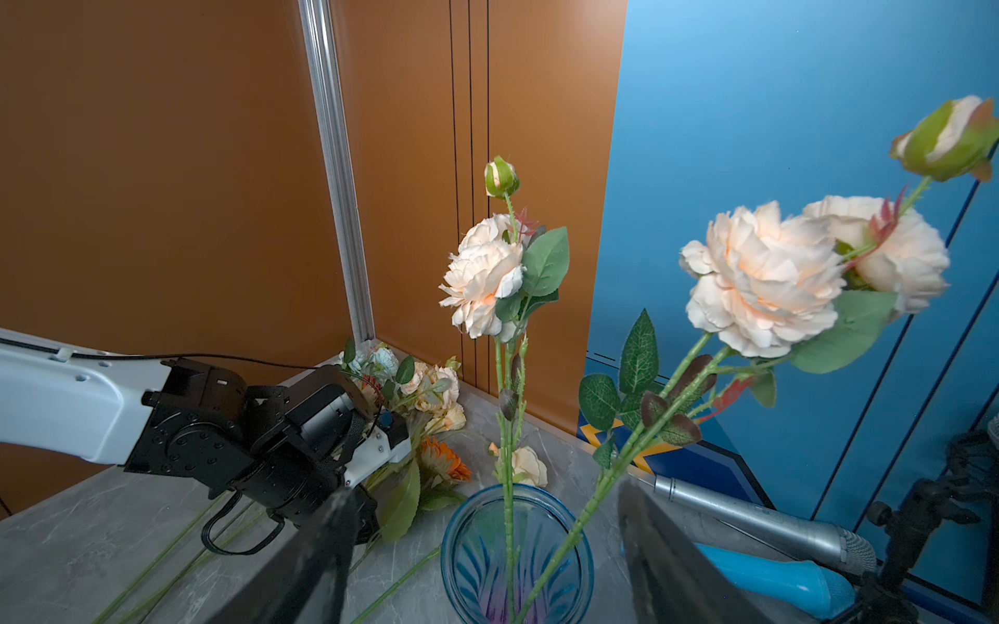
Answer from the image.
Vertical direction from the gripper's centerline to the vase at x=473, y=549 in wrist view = down
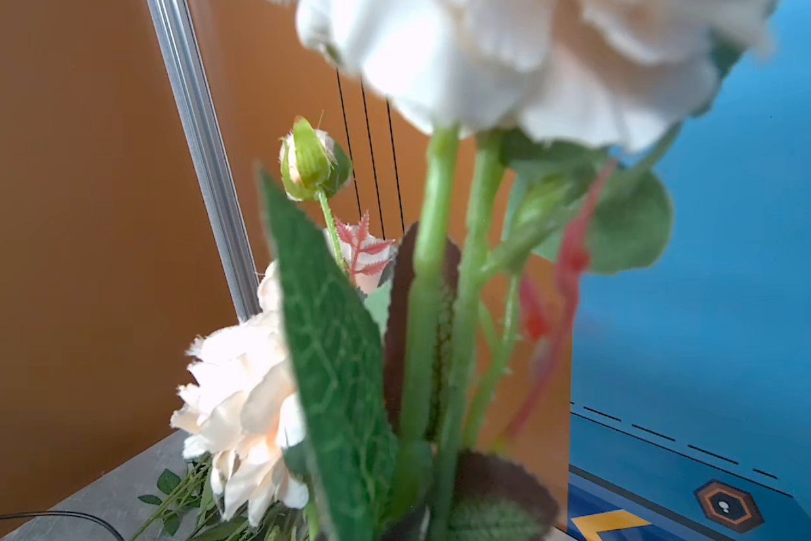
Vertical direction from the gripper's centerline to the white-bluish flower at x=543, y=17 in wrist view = up
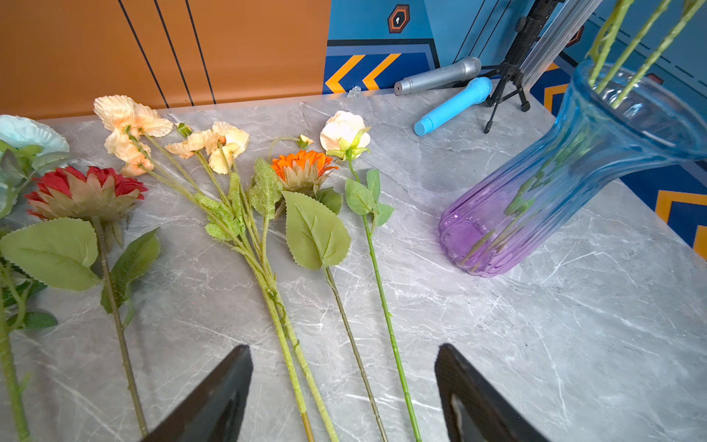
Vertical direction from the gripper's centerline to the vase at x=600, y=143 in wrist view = up
